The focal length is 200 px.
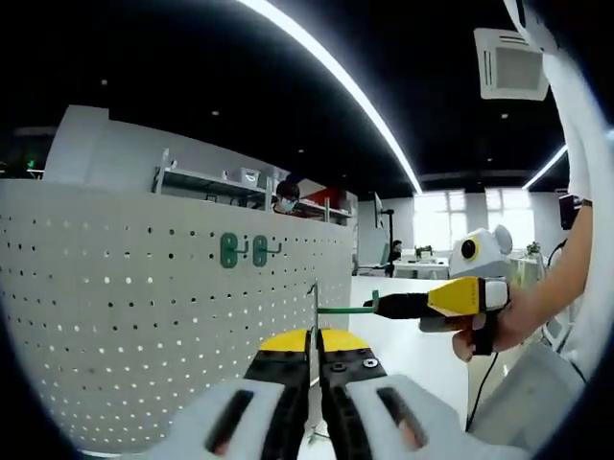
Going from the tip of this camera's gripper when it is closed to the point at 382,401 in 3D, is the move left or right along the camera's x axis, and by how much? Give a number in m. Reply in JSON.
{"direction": "right", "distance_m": 0.025}

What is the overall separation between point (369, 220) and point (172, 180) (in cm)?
476.5

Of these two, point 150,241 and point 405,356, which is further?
point 405,356

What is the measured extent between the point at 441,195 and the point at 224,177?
5.54m

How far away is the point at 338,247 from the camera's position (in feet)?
1.50

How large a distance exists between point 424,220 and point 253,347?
230.26 inches

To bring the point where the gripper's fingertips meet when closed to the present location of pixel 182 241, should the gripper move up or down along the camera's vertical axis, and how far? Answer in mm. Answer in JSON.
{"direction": "up", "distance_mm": 43}

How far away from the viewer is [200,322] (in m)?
0.20

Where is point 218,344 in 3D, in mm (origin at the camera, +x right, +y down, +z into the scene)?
(-120, 144, 217)

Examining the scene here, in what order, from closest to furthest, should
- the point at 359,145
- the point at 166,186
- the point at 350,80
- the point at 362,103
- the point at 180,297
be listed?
the point at 180,297 → the point at 350,80 → the point at 362,103 → the point at 166,186 → the point at 359,145

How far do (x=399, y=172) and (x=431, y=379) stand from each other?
187.01 inches

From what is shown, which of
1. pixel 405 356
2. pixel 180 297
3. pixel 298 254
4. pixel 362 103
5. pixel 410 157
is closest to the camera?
pixel 180 297

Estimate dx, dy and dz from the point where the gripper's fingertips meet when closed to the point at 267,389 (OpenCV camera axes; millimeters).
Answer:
(-12, 1, -73)

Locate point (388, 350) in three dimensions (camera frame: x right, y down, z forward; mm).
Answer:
(242, 359, 522)

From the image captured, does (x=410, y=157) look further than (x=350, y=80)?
Yes

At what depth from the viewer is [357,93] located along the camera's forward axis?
1.71 m

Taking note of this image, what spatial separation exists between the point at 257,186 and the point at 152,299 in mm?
2809

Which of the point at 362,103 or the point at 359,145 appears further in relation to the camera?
the point at 359,145

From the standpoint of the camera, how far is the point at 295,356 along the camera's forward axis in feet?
0.25

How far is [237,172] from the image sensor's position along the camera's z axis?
2.67 meters

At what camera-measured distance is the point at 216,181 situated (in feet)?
7.32

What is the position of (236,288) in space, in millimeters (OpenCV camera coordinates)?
(-97, 72, 248)

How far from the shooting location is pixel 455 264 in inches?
7.93

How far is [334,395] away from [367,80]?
2622mm

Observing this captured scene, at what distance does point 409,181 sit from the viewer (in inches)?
188.09

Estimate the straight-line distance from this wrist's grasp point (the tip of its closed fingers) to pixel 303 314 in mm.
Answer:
253

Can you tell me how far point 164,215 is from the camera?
0.576ft
